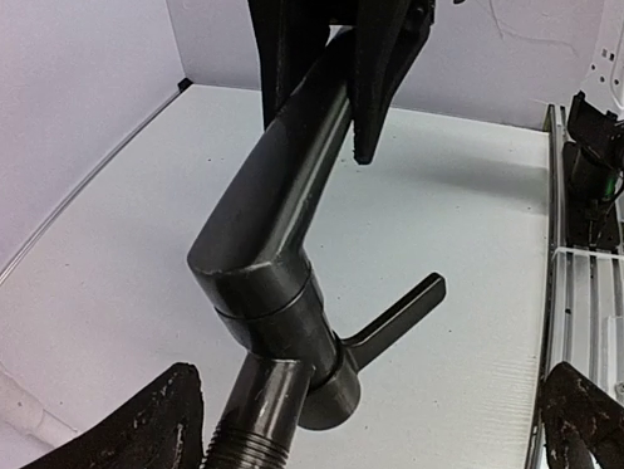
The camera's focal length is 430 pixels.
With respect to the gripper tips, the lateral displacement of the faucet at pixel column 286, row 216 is two centimetres left.
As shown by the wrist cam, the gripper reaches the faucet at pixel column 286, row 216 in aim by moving up.
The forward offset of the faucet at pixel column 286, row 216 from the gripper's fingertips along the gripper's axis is two centimetres.
